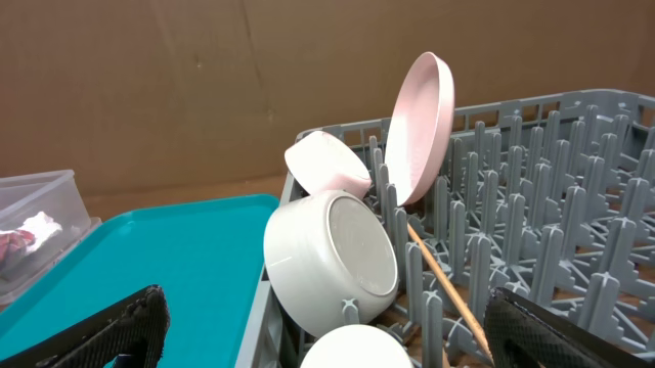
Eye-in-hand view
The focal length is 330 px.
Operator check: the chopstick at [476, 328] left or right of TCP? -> For the chopstick at [476, 328], it's right.
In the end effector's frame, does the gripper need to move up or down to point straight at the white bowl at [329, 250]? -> The gripper should go down.
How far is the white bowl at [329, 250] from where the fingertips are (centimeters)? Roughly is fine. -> I'd put it at 12 centimeters.
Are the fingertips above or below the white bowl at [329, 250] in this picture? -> In the picture, the fingertips are below the white bowl at [329, 250].
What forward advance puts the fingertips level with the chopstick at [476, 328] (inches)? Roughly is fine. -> Roughly 4 inches.
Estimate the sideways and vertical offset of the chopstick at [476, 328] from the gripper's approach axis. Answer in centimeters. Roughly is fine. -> It's 11 centimeters to the right and 12 centimeters down.
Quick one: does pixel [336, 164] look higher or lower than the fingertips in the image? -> Pixel [336, 164] is higher in the image.
